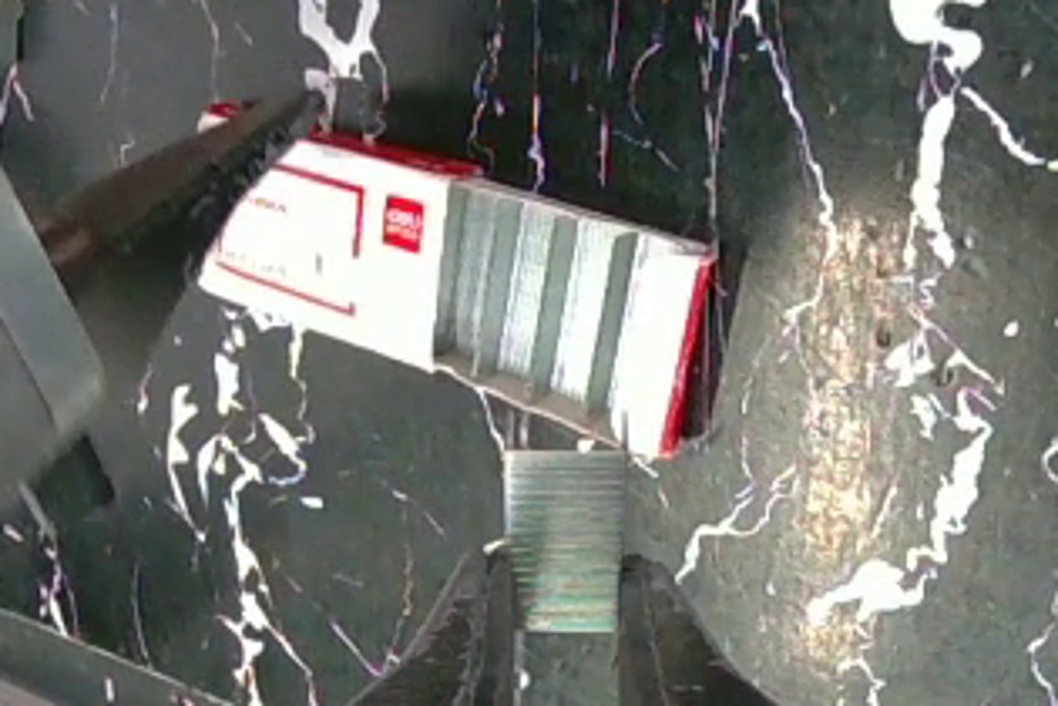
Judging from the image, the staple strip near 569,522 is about 21 millimeters long.
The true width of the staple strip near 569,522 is 12 millimeters.
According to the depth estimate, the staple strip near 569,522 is 142 millimeters from the camera.
